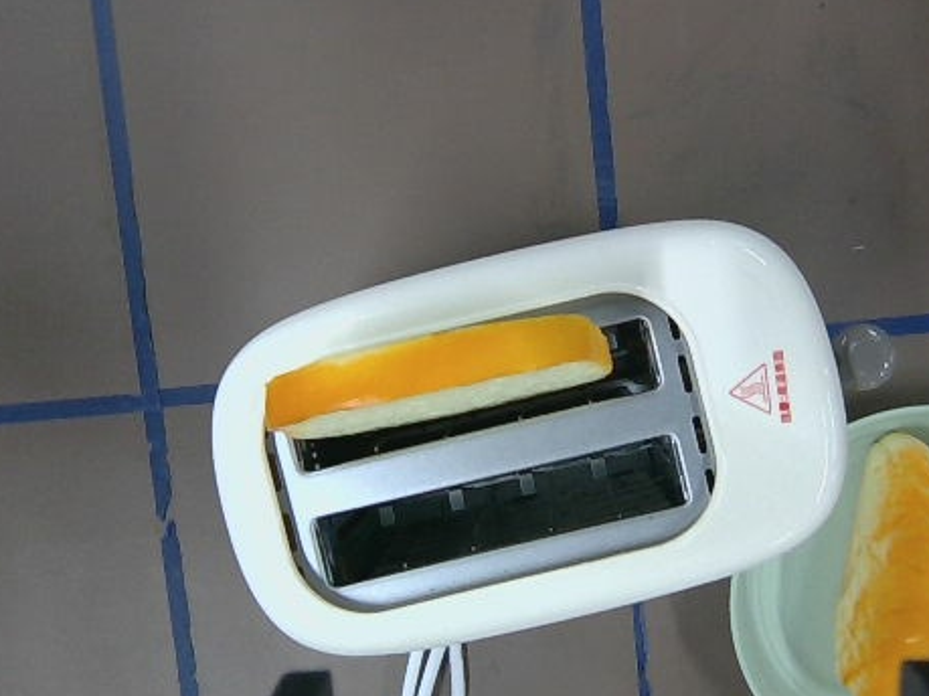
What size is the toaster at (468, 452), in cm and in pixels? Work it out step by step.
Real size ≈ 21.6 cm
Opposite edges: (225, 513), (834, 361)
Size in pixels = √((834 - 225)² + (513 - 361)²) = 628 px
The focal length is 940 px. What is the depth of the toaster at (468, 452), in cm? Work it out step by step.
Depth = focal length × real size / size in pixels = 940 × 21.6 / 628 = 32.3 cm
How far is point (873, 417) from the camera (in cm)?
46.2
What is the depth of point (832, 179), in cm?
47.8
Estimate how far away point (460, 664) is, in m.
0.49
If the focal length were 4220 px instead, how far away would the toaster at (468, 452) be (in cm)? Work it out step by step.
Depth = focal length × real size / size in pixels = 4220 × 21.6 / 628 = 145.1 cm
